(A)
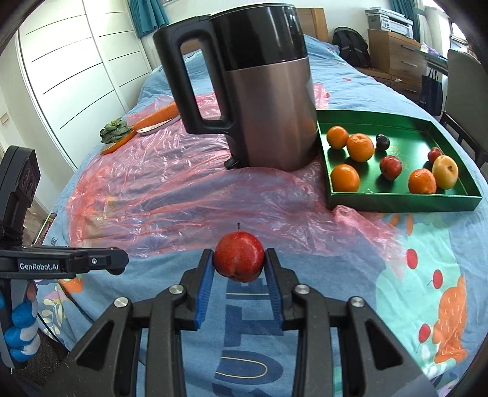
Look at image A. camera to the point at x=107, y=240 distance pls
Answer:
0.259 m
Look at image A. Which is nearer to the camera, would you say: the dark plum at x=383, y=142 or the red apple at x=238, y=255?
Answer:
the red apple
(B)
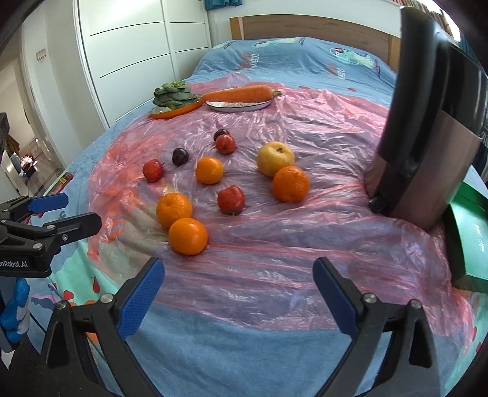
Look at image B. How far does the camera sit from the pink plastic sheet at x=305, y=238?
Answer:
0.176 m
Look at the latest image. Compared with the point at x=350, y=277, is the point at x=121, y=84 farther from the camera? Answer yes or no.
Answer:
yes
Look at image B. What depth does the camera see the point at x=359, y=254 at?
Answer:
0.154 m
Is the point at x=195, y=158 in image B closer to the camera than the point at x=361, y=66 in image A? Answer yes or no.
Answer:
yes
